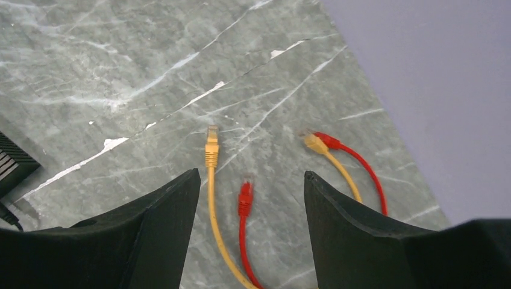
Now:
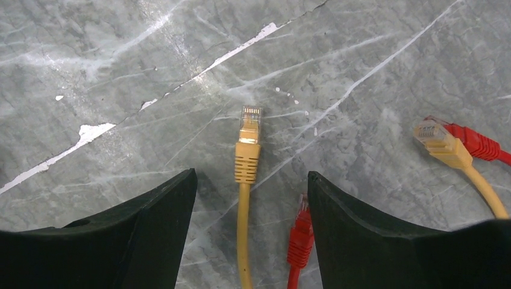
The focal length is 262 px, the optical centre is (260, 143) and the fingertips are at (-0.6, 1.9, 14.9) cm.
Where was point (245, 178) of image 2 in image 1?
[211, 164]
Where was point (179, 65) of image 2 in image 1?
[170, 103]
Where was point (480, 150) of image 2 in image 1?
[331, 144]
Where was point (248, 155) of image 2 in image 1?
[212, 150]
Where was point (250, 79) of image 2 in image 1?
[211, 111]
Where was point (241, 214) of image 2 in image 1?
[210, 189]
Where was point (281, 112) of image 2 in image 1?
[229, 129]
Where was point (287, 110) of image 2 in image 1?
[232, 127]
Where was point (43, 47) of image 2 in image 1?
[83, 92]
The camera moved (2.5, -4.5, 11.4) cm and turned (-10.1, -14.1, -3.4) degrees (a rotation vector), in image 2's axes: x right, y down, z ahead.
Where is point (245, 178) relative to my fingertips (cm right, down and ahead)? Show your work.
Match in image 1: (211, 164)
Lens distortion: small
Corrected for the turn = (211, 164) rotated by (10.1, 14.1, 3.4) degrees = (276, 117)
Shift in y = 117 - 178 = -61 px
Pixels from centre = 117 - 143 = -26 px
Depth = (focal length · move down - pixels from centre · move ahead) / shift = (262 · (-4.5) - (-26) · 11.4) / (-61) = (-1179 - (-296.4)) / (-61) = -882.6 / (-61) = 14.5 cm
Right of the camera = (x - centre x) · depth / focal length = (245 - 260) · 14.5 / 262 = -0.8 cm
Down from the camera = (y - centre y) · depth / focal length = (178 - 143) · 14.5 / 262 = 1.9 cm
From the fingertips = (right, down, depth) - fingertips = (-0.8, 1.9, 14.5) - (-0.6, 1.9, 14.9) = (-0.2, 0.0, -0.4) cm
Would the fingertips close on that exact spot? yes
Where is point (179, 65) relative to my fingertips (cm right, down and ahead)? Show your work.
Match in image 1: (170, 103)
Lens distortion: small
Corrected for the turn = (170, 103) rotated by (10.1, 14.1, 3.4) degrees = (239, 54)
Shift in x = 239 - 179 = 60 px
Pixels from centre = 239 - 260 = -21 px
Depth = (focal length · move right - pixels from centre · move ahead) / shift = (262 · 2.5 - (-21) · 11.4) / 60 = (655 - (-239.4)) / 60 = 894.4 / 60 = 14.9 cm
Right of the camera = (x - centre x) · depth / focal length = (179 - 260) · 14.9 / 262 = -4.6 cm
Down from the camera = (y - centre y) · depth / focal length = (65 - 143) · 14.9 / 262 = -4.4 cm
From the fingertips = (right, down, depth) - fingertips = (-4.6, -4.4, 14.9) - (-0.6, 1.9, 14.9) = (-4.0, -6.3, 0.0) cm
Would the fingertips close on that exact spot? no
